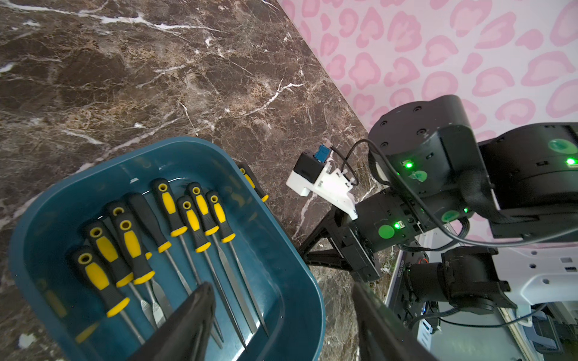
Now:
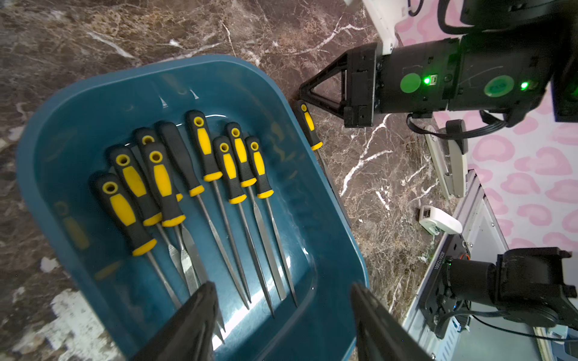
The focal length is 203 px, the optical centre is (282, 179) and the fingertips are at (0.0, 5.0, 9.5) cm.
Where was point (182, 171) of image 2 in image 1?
[150, 231]
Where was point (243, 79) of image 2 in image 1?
[200, 151]
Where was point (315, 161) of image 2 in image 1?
[263, 205]
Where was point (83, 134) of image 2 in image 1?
[61, 217]
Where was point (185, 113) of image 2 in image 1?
[151, 182]
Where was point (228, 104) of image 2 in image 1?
[188, 168]
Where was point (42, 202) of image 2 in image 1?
[29, 280]
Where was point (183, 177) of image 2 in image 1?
[152, 237]
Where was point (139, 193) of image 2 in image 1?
[112, 259]
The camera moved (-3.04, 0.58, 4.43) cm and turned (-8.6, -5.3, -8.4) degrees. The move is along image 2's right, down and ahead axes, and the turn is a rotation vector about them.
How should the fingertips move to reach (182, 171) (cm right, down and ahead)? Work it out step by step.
In image 1: (150, 231)
Lens distortion: small, but non-square pixels can throw off triangulation
Depth by eye ~ 17.2 cm
Right of the camera = (x - centre x) * depth / focal length = (182 - 282) * 17.2 / 203 = -8.5 cm
Down from the camera = (y - centre y) * depth / focal length = (171 - 179) * 17.2 / 203 = -0.7 cm
Offset = (right, down, depth) - fingertips = (-8.5, -0.7, 17.2) - (0.0, 5.0, 9.5) = (-8.5, -5.7, 7.7) cm
If I closed now, would that point be between the fingertips? no
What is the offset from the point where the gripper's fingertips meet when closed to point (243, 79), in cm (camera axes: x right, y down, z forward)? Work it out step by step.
In image 1: (200, 151)
Lens distortion: small, but non-square pixels can throw off triangulation
Depth by eye ~ 17.1 cm
Right of the camera ~ -3.3 cm
Down from the camera ~ -7.9 cm
Offset = (right, down, depth) - fingertips = (-3.3, -7.9, 17.1) - (0.0, 5.0, 9.5) = (-3.3, -12.9, 7.6) cm
If I closed now, would that point be between the fingertips? no
